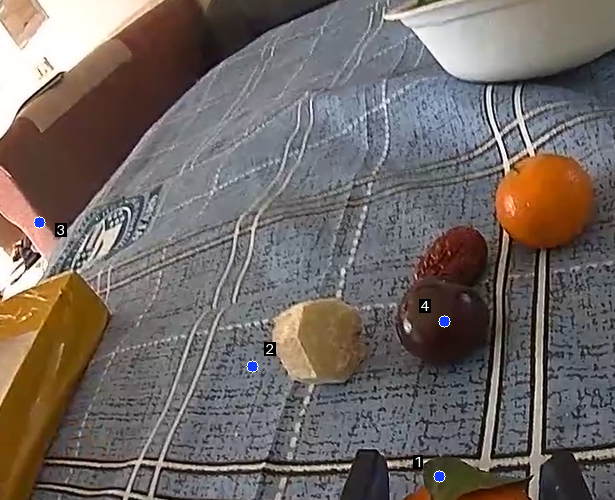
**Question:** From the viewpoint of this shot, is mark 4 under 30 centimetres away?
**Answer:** yes

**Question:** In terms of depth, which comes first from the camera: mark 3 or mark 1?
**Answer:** Mark 1 is nearer the lens.

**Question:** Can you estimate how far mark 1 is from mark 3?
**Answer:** About 151 centimetres apart.

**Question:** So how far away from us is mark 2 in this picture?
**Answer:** 23 centimetres or so.

